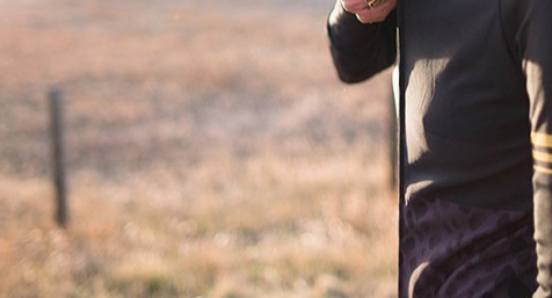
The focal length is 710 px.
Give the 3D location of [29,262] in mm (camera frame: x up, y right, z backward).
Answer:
(-808, -1750, -5133)

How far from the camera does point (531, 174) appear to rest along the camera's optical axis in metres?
0.98

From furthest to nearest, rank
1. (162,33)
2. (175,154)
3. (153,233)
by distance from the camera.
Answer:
1. (162,33)
2. (175,154)
3. (153,233)

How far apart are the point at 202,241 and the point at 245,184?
8.75ft

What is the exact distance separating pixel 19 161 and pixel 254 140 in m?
3.75

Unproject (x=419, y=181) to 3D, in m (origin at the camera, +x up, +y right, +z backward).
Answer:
(-0.05, 0.23, -1.13)

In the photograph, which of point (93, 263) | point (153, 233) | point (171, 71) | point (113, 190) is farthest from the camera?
point (171, 71)

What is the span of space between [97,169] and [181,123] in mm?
3250

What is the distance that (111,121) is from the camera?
13.9m

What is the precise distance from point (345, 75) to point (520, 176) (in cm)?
78

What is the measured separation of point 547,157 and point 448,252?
0.97 ft

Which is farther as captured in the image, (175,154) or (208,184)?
(175,154)

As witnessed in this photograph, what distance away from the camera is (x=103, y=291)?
462cm

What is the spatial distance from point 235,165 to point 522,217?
29.4 ft

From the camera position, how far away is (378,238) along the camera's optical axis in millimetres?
5578

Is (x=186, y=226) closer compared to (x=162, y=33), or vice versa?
(x=186, y=226)

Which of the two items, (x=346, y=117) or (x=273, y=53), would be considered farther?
(x=273, y=53)

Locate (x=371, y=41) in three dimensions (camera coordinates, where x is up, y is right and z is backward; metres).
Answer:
(0.24, 0.21, -1.56)

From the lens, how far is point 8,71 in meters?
18.3

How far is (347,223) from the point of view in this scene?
240 inches

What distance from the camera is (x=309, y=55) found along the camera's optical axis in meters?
21.5

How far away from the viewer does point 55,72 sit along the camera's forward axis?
18.3 m

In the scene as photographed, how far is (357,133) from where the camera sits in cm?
1227
